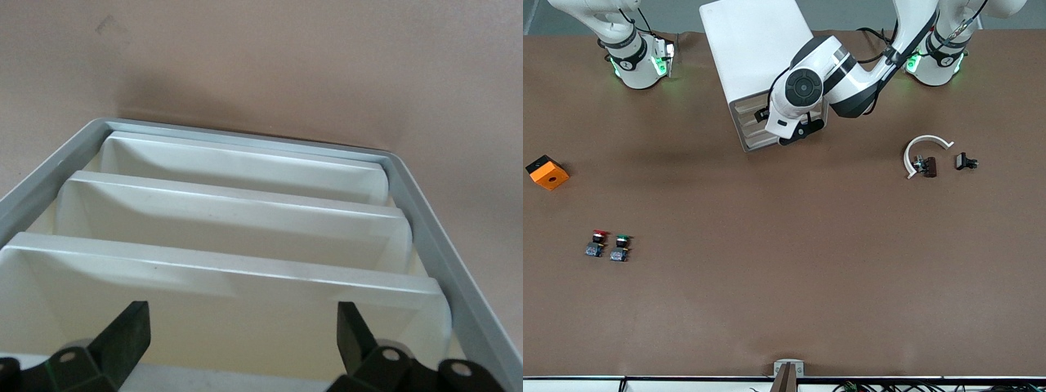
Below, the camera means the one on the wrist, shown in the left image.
Operator: Is the stacked cream fronts at (x=236, y=224) located at the right of the gripper, in this picture? Yes or no?
Robot: no
Operator: Identify whether the end effector should move up or down in the wrist image to point at the stacked cream fronts at (x=236, y=224). Answer in a sentence.
Robot: In the camera picture, the vertical way to aim at the stacked cream fronts at (x=236, y=224) is up.
Operator: how far is the stacked cream fronts at (x=236, y=224) in front of gripper along the direction its pointing
Round it. Answer in a sentence.
Robot: Along where the gripper points, the separation between its tips and the stacked cream fronts at (x=236, y=224) is 9 centimetres.
